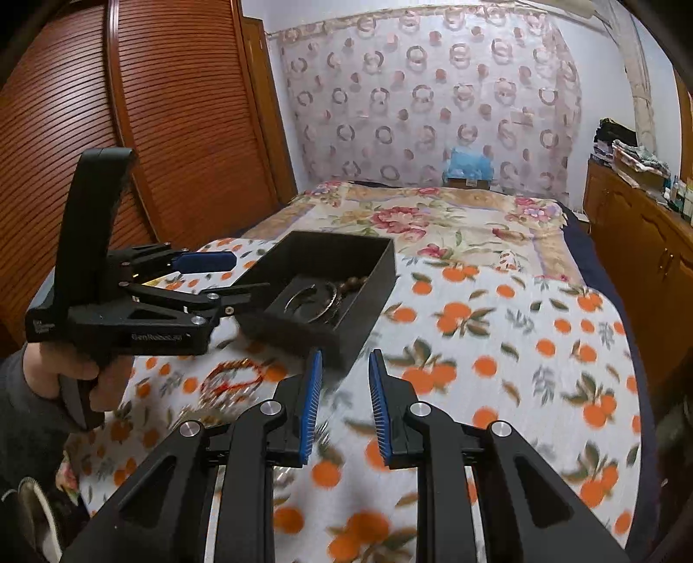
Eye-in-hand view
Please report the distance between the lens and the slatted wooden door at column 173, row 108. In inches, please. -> The slatted wooden door at column 173, row 108 sits about 27.2 in away.
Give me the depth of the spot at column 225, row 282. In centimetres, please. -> Depth: 36.4 cm.
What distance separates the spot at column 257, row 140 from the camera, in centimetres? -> The spot at column 257, row 140 sits about 115.9 cm away.
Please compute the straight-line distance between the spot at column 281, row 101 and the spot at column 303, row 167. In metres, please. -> Around 0.677 m, point to point.
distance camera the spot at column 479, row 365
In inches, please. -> Approximately 7.7 in.
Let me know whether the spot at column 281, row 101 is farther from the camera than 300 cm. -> no
